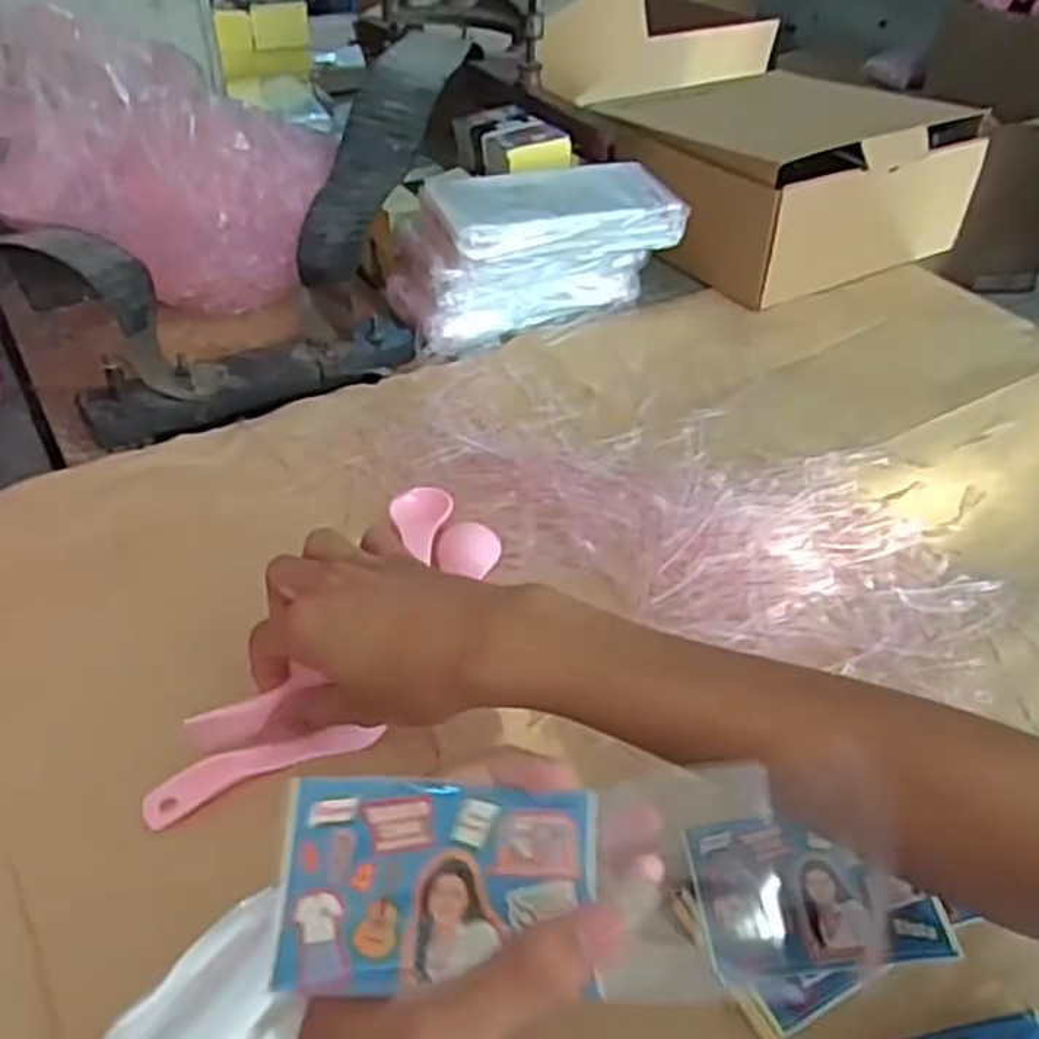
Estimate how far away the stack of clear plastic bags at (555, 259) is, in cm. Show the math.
Opposite edges: (385, 292), (684, 204)
Real size ≈ 24.8 cm
Size in the image = √((684 − 385)² + (292 − 204)²) = 312 px
Focal length ≈ 920 px
Depth = focal length × real size / size in the image = 920 × 24.8 / 312 = 73.1 cm
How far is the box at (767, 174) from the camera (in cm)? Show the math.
Opposite edges: (651, 172), (985, 110)
Real size ≈ 30.6 cm
Size in the image = √((985 − 651)² + (172 − 110)²) = 340 px
Depth = focal length × real size / size in the image = 920 × 30.6 / 340 = 82.8 cm
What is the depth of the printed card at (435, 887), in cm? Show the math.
Opposite edges: (283, 885), (597, 885)
Real size ≈ 9.2 cm
Size in the image = 597 − 283 = 314 px
Depth = focal length × real size / size in the image = 920 × 9.2 / 314 = 27.0 cm
